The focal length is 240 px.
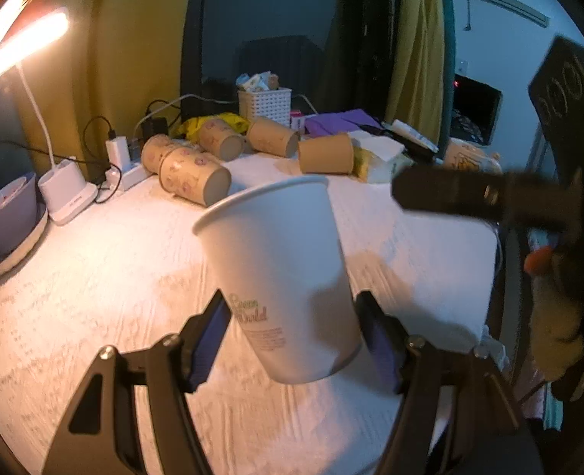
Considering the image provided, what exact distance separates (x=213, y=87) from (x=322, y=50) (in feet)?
2.07

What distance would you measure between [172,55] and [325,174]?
1.294 feet

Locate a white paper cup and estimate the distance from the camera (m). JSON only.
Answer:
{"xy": [282, 279], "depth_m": 0.088}

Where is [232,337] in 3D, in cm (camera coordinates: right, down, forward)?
(-4.5, 7.6, 16.4)

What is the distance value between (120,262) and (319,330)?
233 mm

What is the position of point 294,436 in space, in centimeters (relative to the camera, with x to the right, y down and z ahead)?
(0.1, 12.5, 10.8)

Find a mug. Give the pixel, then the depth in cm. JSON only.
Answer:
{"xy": [470, 158], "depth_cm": 34.3}

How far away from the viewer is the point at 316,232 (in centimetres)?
9.2

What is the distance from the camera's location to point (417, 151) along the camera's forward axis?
0.45 metres

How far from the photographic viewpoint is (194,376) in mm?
65

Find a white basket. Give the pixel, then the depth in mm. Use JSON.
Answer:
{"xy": [265, 106], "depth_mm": 455}

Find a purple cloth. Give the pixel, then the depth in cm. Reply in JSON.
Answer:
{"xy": [343, 121], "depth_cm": 54.0}

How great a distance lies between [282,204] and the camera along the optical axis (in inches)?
3.40

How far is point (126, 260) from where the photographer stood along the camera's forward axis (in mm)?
210

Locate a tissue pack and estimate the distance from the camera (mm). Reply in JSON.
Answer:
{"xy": [378, 160], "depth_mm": 328}

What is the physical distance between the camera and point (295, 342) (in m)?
0.09

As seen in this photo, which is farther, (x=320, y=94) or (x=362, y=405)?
(x=320, y=94)

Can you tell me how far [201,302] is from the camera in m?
0.18

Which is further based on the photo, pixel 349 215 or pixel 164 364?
pixel 349 215

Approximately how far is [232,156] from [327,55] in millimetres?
862

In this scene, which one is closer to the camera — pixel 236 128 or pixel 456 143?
pixel 456 143

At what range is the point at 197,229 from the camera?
9.6 centimetres
